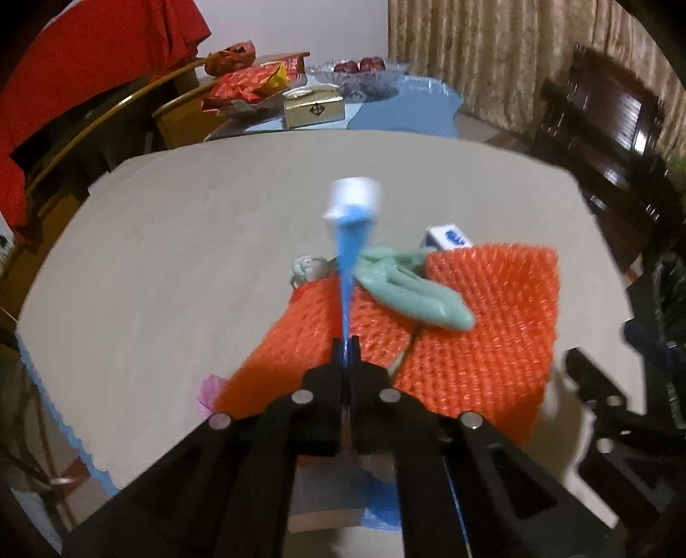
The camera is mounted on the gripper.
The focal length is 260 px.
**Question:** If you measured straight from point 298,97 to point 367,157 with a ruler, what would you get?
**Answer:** 23 cm

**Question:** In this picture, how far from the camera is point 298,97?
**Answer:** 43 cm

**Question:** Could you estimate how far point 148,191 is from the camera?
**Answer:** 41 cm

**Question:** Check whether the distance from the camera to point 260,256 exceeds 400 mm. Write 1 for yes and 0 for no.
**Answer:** 0

